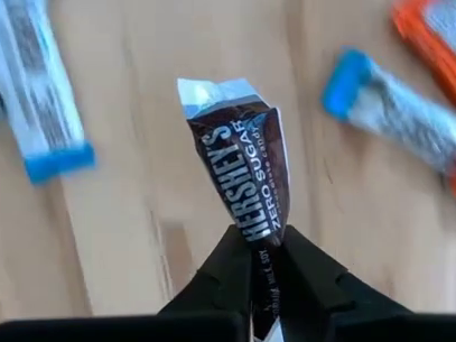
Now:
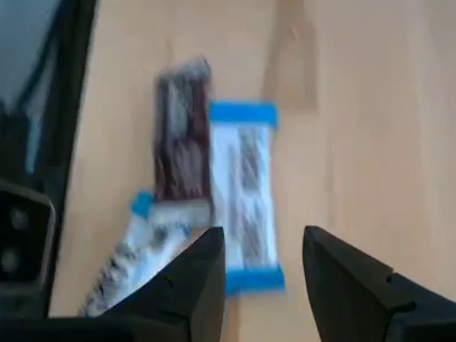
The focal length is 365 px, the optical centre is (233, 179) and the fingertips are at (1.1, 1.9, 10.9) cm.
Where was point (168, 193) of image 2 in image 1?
out of view
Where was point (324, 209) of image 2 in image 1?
[124, 72]
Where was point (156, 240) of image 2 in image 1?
out of view
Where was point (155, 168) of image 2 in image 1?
out of view
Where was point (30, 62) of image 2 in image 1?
out of view
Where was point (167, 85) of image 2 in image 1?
out of view
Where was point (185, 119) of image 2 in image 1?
out of view
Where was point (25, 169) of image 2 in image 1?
out of view
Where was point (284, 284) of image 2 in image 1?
[95, 161]
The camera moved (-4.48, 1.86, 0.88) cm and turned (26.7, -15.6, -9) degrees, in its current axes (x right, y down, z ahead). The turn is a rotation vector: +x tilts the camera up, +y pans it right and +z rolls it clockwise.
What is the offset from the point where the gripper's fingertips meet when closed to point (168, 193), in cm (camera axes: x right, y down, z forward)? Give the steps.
Match in image 1: out of view, so can't triangulate
Depth ~ 17.5 cm
Right of the camera = (x - centre x) * depth / focal length = (168 - 233) * 17.5 / 365 = -3.1 cm
Down from the camera = (y - centre y) * depth / focal length = (193 - 179) * 17.5 / 365 = 0.7 cm
From the fingertips = (right, down, depth) - fingertips = (-3.1, 0.7, 17.5) - (1.1, 1.9, 10.9) = (-4.2, -1.2, 6.6) cm
Is that point where the fingertips would close? no
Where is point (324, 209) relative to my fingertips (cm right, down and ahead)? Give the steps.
Match in image 1: (124, 72)
Lens distortion: small
Without the rotation = (124, 72) rotated by (-26.7, 15.6, 9) degrees = (233, 240)
Shift in x = 233 - 324 = -91 px
Pixels from centre = 233 - 233 = 0 px
Depth = (focal length * move right - pixels from centre * move ahead) / shift = (365 * (-4.48) - 0 * 0.88) / (-91) = (-1635.2 - 0) / (-91) = -1635.2 / (-91) = 18.0 cm
Right of the camera = (x - centre x) * depth / focal length = (324 - 233) * 18.0 / 365 = 4.5 cm
Down from the camera = (y - centre y) * depth / focal length = (209 - 179) * 18.0 / 365 = 1.5 cm
From the fingertips = (right, down, depth) - fingertips = (4.5, 1.5, 18.0) - (1.1, 1.9, 10.9) = (3.4, -0.4, 7.1) cm
Is that point where the fingertips would close? no
